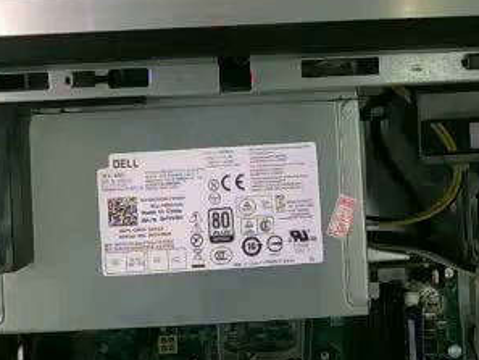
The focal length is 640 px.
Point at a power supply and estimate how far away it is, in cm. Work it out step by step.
Position in the image: (184, 233)
Edges: (30, 220), (362, 202)
Apparent span = sqrt((362 - 30)**2 + (220 - 202)**2) = 332 px
Actual span ~ 11.6 cm
Depth = focal length * actual span / apparent span = 640 * 11.6 / 332 = 22.4 cm
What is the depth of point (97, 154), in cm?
22.3
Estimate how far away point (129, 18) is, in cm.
38.5
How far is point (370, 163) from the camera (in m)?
0.38
